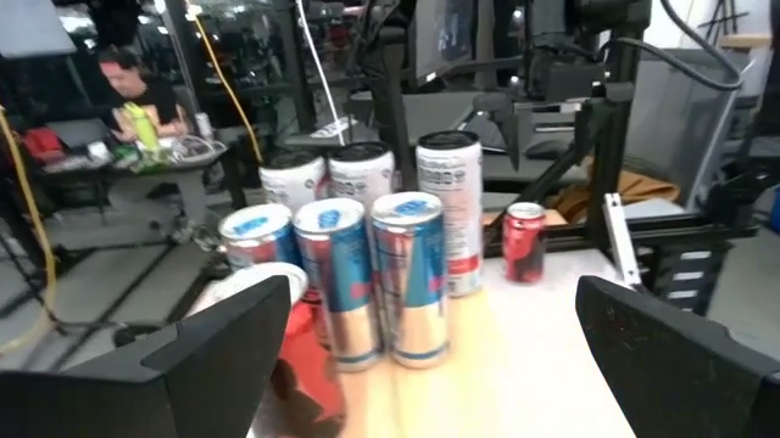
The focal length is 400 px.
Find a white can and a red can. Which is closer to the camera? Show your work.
White can: pixel (294, 180), depth ≈ 32.9 cm
Red can: pixel (524, 242), depth ≈ 60.1 cm
Comparison: 32.9 < 60.1
Answer: white can
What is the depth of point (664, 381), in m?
0.076
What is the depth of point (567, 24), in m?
0.441
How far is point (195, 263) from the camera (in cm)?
252.8
